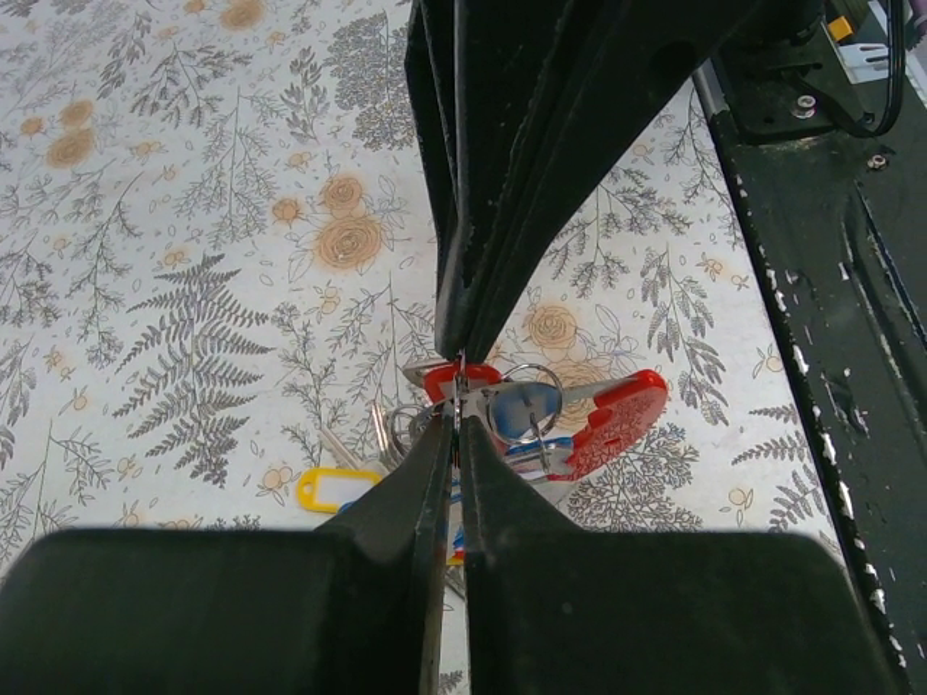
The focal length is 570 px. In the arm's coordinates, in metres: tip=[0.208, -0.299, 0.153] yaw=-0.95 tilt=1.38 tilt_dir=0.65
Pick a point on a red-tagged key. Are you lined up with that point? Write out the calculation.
Red-tagged key: pixel (626, 411)
Where the gripper would land if lowered straight down: (502, 532)
Error right in the picture ≈ 0.049 m
Error up in the picture ≈ 0.013 m
Picture right, in the arm's axes = (cos(yaw), sin(yaw)) = (cos(-0.95), sin(-0.95)) = (0.582, -0.813)
Picture up, in the arm's axes = (-sin(yaw), cos(yaw)) = (0.813, 0.582)
Move = error right × picture right + error up × picture up = 0.049 × (0.582, -0.813) + 0.013 × (0.813, 0.582) = (0.039, -0.032) m
New position = tip + move = (0.208, -0.299) + (0.039, -0.032) = (0.247, -0.331) m
Distance to move = √(0.039² + (-0.032)²) = 0.050 m
Lined up (within 0.02 m)? 0.050 ≥ 0.02, so no
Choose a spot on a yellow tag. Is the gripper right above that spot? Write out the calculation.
Yellow tag: pixel (323, 488)
Where the gripper would land if lowered straight down: (502, 532)
Error right in the picture ≈ -0.091 m
Error up in the picture ≈ 0.024 m
Picture right, in the arm's axes = (cos(yaw), sin(yaw)) = (cos(-0.95), sin(-0.95)) = (0.582, -0.813)
Picture up, in the arm's axes = (-sin(yaw), cos(yaw)) = (0.813, 0.582)
Move = error right × picture right + error up × picture up = -0.091 × (0.582, -0.813) + 0.024 × (0.813, 0.582) = (-0.033, 0.088) m
New position = tip + move = (0.208, -0.299) + (-0.033, 0.088) = (0.175, -0.211) m
Distance to move = √((-0.033)² + 0.088²) = 0.094 m
Lined up (within 0.02 m)? 0.094 ≥ 0.02, so no
